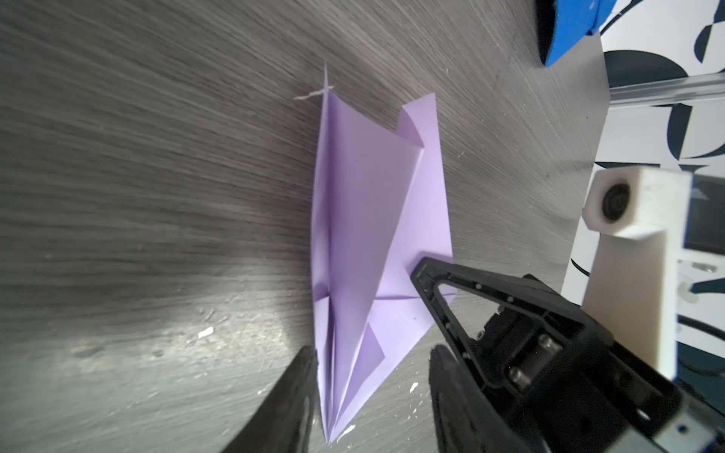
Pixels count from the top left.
Question: How do pixel 226,240 and pixel 84,128 compare, which is closer to the camera?
Answer: pixel 84,128

Question: How do pixel 110,302 and pixel 471,80 compare, which is closer to the camera?
Answer: pixel 110,302

Question: How do pixel 326,33 and pixel 556,213 compare, which is closer to the camera?
Answer: pixel 326,33

Question: What's the camera's distance to pixel 612,433? Roughly is fine.
Answer: approx. 0.10m

Question: What is the distance between pixel 326,33 and pixel 84,128, measured point to point? Roughly is fine.
Answer: approx. 0.10m

Question: If you stretched a string from pixel 226,240 straight to pixel 612,433, how long would it be? Roughly is fine.
Answer: approx. 0.17m

